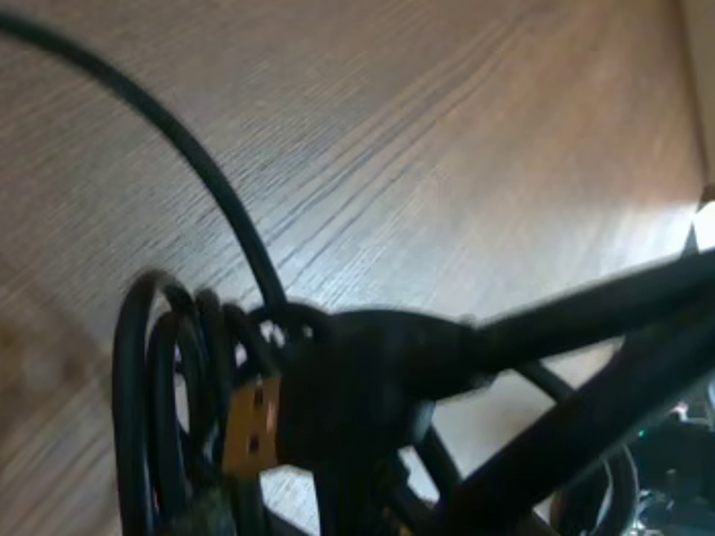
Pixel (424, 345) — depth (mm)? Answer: 103
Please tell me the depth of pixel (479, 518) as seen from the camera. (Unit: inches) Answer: 3.3
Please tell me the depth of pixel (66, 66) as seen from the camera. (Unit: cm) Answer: 21.4
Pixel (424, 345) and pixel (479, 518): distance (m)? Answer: 0.029
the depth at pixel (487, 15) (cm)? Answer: 43.0
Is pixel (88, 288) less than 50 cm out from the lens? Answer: yes
